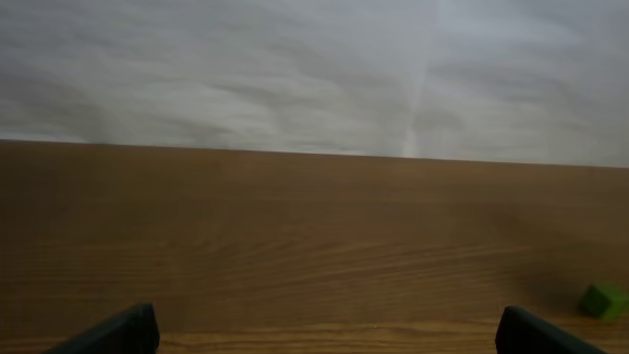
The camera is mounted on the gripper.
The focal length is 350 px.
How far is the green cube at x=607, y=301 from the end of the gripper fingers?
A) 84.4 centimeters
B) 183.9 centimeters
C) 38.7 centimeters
C
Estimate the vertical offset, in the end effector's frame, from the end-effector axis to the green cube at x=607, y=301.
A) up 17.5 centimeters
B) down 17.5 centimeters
B
